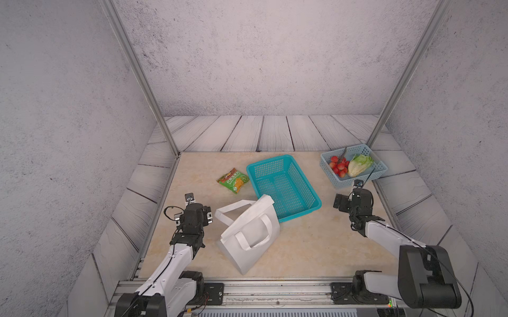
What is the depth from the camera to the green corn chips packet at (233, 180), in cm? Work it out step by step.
Opposite edges: (226, 187), (240, 172)
Actual size: about 11.0 cm
Apparent size = sqrt((240 - 226)^2 + (187 - 172)^2) = 21 px
Focal length: about 200 px
Distance from the camera = focal length * actual size / apparent size = 200 * 11.0 / 21 = 104.8 cm
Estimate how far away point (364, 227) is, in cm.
64.3
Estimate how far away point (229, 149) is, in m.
1.26
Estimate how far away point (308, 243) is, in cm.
87.8
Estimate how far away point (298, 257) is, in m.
0.84
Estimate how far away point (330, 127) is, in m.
1.15
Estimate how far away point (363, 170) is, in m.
1.08
